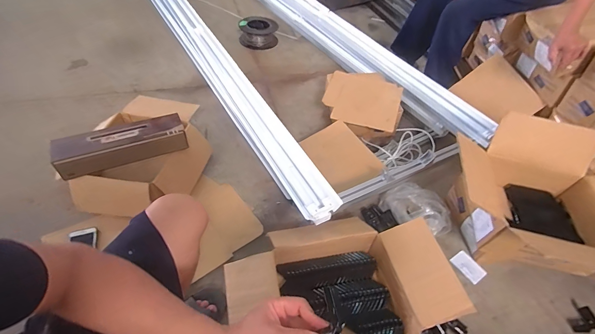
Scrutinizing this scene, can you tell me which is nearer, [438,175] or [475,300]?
[475,300]

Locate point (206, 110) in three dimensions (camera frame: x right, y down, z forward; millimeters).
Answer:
(-423, -265, 1421)

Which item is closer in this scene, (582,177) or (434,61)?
(582,177)

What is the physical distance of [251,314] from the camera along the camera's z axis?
423mm

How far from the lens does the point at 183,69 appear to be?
161.7 cm

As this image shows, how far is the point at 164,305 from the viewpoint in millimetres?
415

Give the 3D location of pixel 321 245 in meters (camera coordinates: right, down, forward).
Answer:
(0.068, 0.227, 0.884)

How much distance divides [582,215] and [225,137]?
126.1cm

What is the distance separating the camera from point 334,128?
4.009 ft

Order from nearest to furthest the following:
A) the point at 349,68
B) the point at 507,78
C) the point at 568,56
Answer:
the point at 568,56
the point at 507,78
the point at 349,68

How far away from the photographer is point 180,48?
5.704 feet

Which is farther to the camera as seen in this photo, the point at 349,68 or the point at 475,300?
the point at 349,68

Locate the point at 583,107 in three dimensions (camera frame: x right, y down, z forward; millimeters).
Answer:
(1011, -209, 1082)

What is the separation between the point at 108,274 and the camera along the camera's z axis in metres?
0.423

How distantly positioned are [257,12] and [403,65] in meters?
1.187

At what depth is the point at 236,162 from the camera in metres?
1.211

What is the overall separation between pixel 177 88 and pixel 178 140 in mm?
616

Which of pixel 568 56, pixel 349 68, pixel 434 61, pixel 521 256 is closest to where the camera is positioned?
pixel 521 256

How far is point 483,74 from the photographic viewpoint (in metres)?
1.351

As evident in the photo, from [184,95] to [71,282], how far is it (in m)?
1.236

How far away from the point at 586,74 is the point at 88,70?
2.245 meters

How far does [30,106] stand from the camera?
1.456 metres

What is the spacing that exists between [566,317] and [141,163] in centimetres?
139.6
